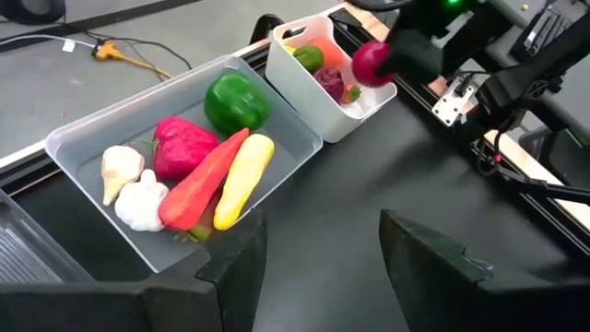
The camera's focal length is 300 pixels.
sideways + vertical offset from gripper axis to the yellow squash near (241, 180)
Left by 7.3 cm / down by 7.0 cm

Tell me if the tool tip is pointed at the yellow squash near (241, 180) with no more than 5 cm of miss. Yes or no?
No

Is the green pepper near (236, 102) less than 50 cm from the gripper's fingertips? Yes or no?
Yes

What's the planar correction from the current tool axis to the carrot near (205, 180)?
Left by 11.0 cm / down by 6.6 cm

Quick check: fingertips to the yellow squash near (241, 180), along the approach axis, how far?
About 21.3 cm

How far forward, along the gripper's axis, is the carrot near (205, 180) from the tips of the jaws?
About 20.1 cm

